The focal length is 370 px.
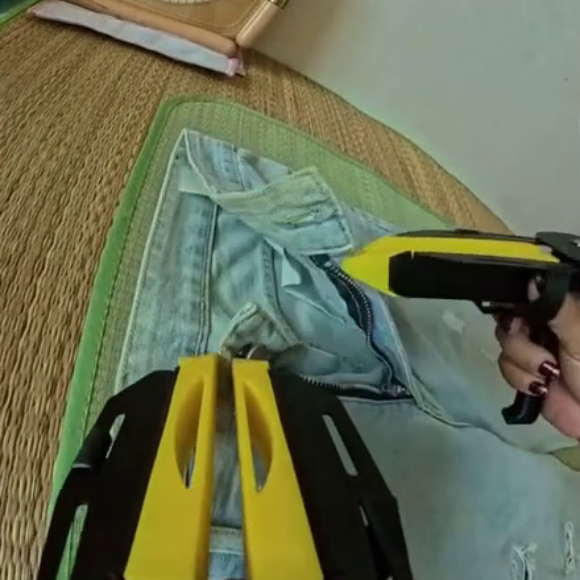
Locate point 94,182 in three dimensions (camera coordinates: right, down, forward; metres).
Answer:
(-0.189, -0.116, 0.338)

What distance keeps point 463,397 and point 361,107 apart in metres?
0.791

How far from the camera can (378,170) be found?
763mm

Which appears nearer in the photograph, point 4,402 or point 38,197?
point 4,402

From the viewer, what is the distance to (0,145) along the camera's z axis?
0.297m

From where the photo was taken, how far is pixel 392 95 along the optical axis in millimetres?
919

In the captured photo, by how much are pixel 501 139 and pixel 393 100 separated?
0.364 meters

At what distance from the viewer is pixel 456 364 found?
49.2cm

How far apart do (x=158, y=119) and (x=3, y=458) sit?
434 millimetres

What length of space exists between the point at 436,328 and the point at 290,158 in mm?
329

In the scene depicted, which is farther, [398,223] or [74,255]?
[398,223]

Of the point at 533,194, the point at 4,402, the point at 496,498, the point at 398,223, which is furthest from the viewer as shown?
the point at 533,194

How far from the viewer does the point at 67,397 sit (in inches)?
8.44

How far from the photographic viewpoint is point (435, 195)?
0.896 meters

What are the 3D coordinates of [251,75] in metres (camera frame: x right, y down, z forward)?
(-0.062, -0.436, 0.701)

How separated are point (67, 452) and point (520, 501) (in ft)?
1.866

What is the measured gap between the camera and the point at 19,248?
0.254 m

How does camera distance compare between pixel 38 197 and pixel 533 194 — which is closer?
pixel 38 197

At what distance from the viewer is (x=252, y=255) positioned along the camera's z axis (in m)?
0.370

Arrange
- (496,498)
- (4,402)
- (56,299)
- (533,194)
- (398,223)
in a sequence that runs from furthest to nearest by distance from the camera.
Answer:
(533,194), (398,223), (496,498), (56,299), (4,402)

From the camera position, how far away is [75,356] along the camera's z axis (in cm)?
23.5

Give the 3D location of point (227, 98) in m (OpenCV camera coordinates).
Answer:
(-0.093, -0.329, 0.595)

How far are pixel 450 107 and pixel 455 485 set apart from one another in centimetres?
95.6
